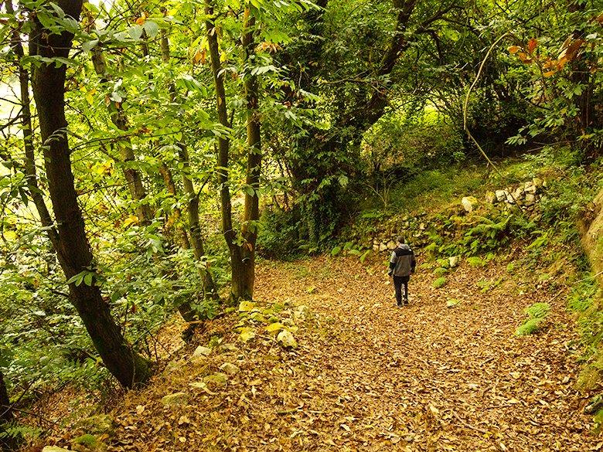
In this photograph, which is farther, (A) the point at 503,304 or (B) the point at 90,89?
(A) the point at 503,304

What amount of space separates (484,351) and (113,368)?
239 inches

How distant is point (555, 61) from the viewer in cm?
281

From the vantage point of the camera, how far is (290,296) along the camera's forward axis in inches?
450

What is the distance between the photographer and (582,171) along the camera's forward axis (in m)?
8.97

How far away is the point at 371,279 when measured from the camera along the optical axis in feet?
41.2

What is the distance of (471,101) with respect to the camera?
47.4ft

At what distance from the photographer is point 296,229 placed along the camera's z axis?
16.7 metres

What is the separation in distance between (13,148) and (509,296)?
34.6ft

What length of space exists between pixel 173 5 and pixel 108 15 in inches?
59.8

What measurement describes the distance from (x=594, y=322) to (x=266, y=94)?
21.9 ft

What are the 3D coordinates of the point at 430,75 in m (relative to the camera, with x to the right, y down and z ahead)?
(4.76, -5.54, 13.80)

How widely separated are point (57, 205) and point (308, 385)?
13.0 ft

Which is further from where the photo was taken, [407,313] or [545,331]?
[407,313]

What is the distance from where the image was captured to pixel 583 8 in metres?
8.27

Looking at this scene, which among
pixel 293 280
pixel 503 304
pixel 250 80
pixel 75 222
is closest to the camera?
pixel 75 222

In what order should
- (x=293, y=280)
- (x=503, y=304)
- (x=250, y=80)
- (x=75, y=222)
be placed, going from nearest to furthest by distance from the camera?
(x=75, y=222) < (x=250, y=80) < (x=503, y=304) < (x=293, y=280)

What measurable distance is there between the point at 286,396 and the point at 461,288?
689 centimetres

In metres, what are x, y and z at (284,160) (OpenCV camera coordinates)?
(-0.68, -2.69, 15.38)

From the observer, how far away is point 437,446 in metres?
4.49

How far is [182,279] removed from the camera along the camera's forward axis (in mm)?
5238

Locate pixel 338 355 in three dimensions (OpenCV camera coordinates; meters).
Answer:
(0.66, 2.28, 6.63)

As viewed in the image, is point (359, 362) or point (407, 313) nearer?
point (359, 362)
